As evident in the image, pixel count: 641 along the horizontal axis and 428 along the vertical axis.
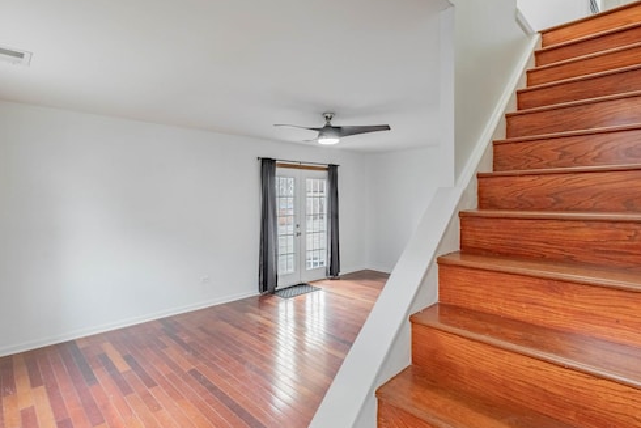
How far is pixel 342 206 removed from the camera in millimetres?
6444

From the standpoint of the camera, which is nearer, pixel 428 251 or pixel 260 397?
pixel 428 251

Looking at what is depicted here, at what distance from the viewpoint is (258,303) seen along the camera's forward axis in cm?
470

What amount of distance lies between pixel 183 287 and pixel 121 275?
77cm

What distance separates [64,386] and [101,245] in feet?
4.82

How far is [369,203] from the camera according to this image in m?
6.92

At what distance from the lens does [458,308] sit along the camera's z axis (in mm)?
1316

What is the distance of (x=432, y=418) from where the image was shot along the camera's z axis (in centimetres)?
95

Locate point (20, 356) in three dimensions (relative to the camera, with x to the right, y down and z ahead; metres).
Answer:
(-2.80, 1.32, 3.09)

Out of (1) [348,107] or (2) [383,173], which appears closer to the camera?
(1) [348,107]

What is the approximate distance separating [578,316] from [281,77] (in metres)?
2.26

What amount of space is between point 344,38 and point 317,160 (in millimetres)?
3967

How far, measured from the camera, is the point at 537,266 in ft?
3.98

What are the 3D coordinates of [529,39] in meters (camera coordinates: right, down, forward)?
(1.47, -1.23, 2.36)

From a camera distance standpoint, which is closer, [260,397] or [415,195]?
[260,397]

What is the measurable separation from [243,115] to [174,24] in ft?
6.27

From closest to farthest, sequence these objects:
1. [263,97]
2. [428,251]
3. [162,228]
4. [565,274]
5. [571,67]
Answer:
[565,274] < [428,251] < [571,67] < [263,97] < [162,228]

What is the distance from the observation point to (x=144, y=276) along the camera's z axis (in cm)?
396

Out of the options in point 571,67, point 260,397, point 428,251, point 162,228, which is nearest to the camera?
point 428,251

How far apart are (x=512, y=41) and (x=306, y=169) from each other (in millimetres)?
3949

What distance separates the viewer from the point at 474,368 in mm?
1083

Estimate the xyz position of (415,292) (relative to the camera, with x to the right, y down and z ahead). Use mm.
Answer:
(345, 285, 1242)

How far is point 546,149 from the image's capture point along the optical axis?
1.67 m
